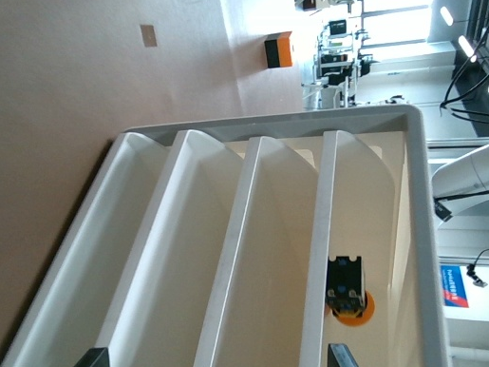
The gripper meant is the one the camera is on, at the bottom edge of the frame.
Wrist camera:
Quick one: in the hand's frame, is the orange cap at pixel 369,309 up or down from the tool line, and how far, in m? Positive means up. -0.034
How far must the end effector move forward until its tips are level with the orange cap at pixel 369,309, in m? 0.154
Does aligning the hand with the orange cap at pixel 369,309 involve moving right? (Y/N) Y
